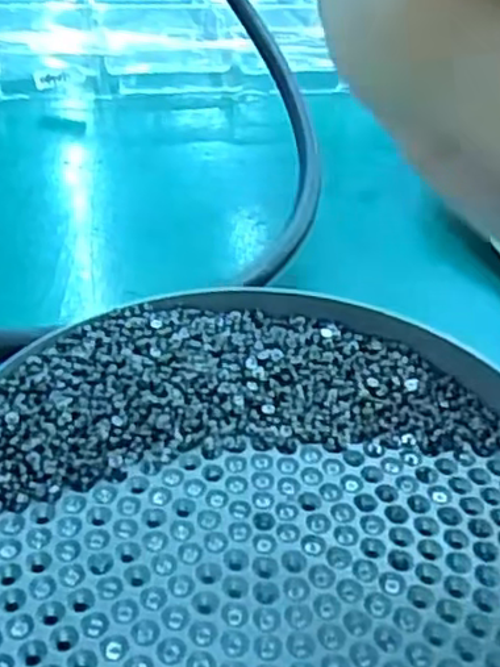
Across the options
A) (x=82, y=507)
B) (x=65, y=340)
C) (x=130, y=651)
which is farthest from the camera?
(x=65, y=340)

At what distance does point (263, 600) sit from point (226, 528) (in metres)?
0.015

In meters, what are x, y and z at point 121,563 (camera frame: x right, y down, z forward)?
(-0.021, 0.037, 0.147)

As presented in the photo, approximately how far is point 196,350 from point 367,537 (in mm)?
52

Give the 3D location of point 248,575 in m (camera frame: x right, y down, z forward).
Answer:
(0.000, 0.039, 0.146)

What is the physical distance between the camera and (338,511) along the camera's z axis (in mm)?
158

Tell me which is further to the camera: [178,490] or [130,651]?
[178,490]

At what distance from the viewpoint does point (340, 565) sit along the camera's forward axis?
0.149 m

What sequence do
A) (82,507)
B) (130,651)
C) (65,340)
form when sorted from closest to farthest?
(130,651) < (82,507) < (65,340)

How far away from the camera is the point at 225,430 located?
0.170 metres

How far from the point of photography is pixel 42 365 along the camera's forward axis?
0.170 metres

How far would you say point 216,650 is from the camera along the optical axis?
134 millimetres

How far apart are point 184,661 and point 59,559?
0.028 meters

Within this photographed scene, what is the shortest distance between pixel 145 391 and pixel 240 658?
56 millimetres

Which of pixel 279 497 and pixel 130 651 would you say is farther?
pixel 279 497

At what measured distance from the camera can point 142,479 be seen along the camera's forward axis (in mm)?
161

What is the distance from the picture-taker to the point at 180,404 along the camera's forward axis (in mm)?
172

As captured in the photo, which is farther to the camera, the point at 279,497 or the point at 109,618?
the point at 279,497

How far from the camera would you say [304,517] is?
6.16 inches

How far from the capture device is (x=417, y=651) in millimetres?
137

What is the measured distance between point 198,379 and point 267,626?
53mm

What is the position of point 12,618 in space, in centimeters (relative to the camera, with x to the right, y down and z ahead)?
(-3.6, 4.3, 13.7)
